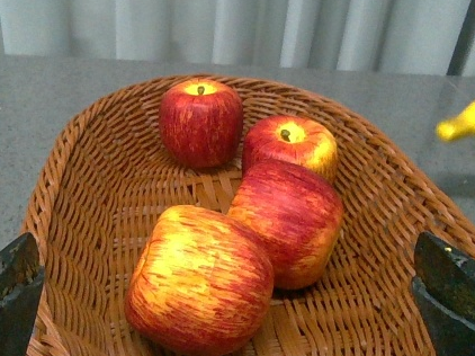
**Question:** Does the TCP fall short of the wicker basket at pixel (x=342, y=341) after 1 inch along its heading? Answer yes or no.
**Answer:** yes

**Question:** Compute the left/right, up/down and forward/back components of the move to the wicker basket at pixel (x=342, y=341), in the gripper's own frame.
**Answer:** It's 7.9 centimeters to the right, 14.0 centimeters down and 7.6 centimeters forward in the gripper's frame.

